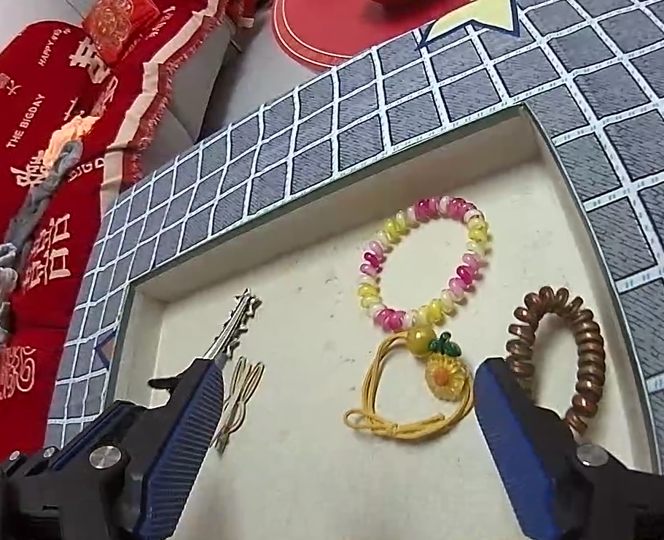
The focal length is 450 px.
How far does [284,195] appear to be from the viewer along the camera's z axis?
306mm

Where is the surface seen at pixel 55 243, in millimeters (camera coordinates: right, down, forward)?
(-678, -59, 949)

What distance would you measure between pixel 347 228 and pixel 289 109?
0.561ft

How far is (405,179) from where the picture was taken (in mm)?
221

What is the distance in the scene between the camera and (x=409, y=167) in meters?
0.215

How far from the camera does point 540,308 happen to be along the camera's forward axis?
154 mm

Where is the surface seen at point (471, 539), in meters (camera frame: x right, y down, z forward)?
(0.052, 0.103, 0.142)

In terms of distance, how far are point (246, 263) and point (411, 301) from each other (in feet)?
0.388

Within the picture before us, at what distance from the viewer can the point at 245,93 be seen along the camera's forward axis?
69.03 inches

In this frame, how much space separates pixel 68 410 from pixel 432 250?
0.369 m

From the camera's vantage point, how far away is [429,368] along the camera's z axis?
0.179 meters

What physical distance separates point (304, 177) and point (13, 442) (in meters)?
0.853

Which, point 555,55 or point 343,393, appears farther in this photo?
point 555,55

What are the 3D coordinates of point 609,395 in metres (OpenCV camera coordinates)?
(0.102, 0.048, 0.138)

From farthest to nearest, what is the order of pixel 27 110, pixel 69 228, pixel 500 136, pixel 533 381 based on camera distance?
pixel 27 110, pixel 69 228, pixel 500 136, pixel 533 381

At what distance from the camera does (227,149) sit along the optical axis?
39.8cm

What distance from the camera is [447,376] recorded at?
0.171 metres

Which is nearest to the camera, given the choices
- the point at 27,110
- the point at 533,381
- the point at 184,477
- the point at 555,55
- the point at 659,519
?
the point at 659,519

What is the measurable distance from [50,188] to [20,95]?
2.559ft

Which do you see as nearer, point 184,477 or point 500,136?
point 184,477

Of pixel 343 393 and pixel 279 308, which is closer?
pixel 343 393

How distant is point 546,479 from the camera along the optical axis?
0.065 m

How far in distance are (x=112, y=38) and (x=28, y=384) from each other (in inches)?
66.11
